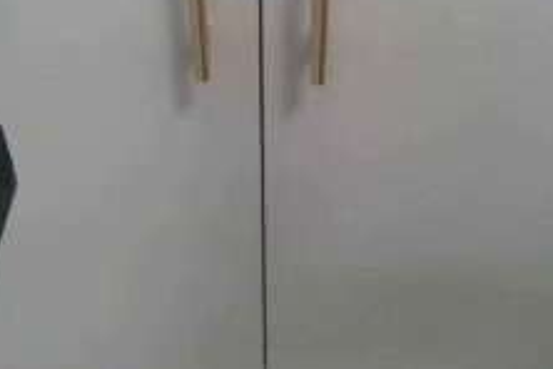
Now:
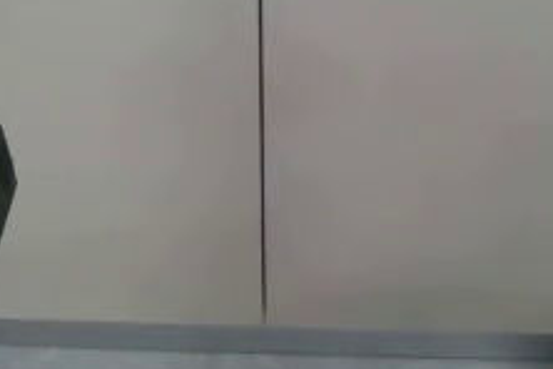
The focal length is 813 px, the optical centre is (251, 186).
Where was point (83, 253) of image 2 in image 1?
[104, 352]
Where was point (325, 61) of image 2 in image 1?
[317, 208]
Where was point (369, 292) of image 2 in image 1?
out of view
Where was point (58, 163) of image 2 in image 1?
[85, 283]
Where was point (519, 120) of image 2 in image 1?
[487, 253]
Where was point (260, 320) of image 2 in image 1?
out of view
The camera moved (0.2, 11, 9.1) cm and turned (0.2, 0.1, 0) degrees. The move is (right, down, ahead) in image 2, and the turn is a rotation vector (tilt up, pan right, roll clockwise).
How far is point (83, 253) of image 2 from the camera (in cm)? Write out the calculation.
Same point in image 1: (104, 352)
Lens distortion: small
With the camera's turn undone = (104, 352) rotated by (-0.2, -0.1, 0) degrees = (102, 355)
Disparity in y = 355 - 253 = 102 px
Pixels from centre = 355 - 186 = 169 px
Depth = (focal length * move down - pixels from centre * move ahead) / disparity = (813 * 11 - 169 * 9.1) / 102 = (8943 - 1537.9) / 102 = 7405.1 / 102 = 72.6 cm
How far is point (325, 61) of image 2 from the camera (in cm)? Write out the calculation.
Same point in image 1: (317, 208)
Lens distortion: small
With the camera's turn undone = (317, 208) rotated by (-0.2, -0.1, 0) degrees = (316, 211)
Disparity in y = 211 - 61 = 150 px
Pixels from centre = 211 - 186 = 25 px
Depth = (focal length * move down - pixels from centre * move ahead) / disparity = (813 * 11 - 25 * 9.1) / 150 = (8943 - 227.5) / 150 = 8715.5 / 150 = 58.1 cm
